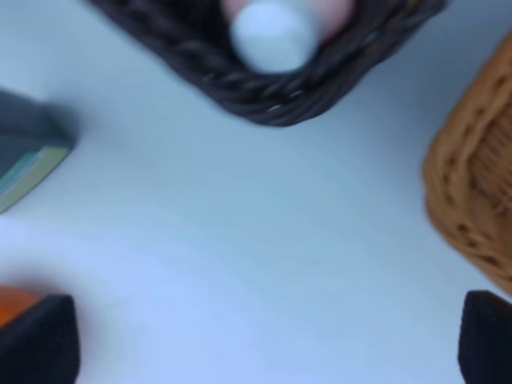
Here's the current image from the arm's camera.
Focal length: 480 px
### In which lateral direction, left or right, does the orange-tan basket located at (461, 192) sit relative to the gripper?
Right

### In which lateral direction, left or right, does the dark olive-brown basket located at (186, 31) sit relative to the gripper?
Left

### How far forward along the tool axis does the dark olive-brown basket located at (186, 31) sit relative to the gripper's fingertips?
8 cm

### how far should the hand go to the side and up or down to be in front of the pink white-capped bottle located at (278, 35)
0 cm right, then 6 cm up

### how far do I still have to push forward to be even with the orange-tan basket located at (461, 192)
8 cm

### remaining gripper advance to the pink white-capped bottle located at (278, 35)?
8 cm

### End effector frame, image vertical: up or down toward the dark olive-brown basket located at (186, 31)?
Up

